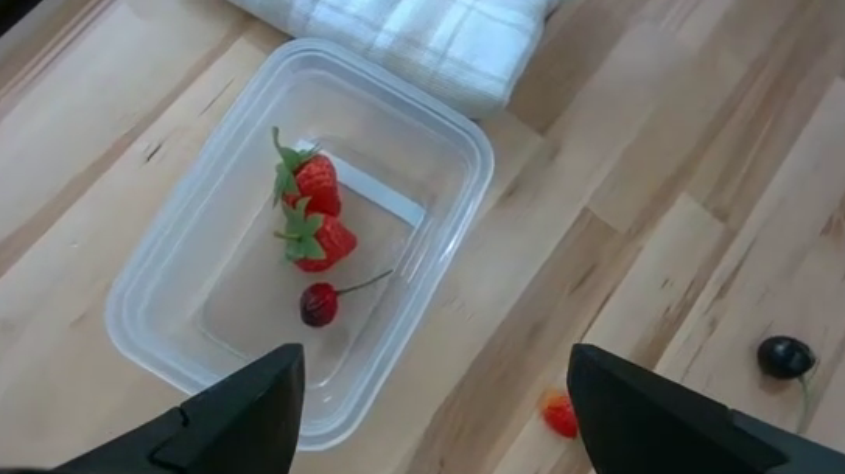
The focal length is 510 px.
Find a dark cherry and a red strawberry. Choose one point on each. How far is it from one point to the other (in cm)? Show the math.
Dark cherry: pixel (788, 358), depth ≈ 28.2 cm
Red strawberry: pixel (559, 411), depth ≈ 27.1 cm
Difference in the image plane ≈ 13.6 cm
Depth difference = 28.2 − 27.1 = 1.1 cm
Distance = √(difference in the image plane² + depth difference²) = √(13.6² + 1.1²) = 13.6 cm
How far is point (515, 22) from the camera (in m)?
0.28
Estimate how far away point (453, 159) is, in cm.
30.0
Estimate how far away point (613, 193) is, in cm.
30.9
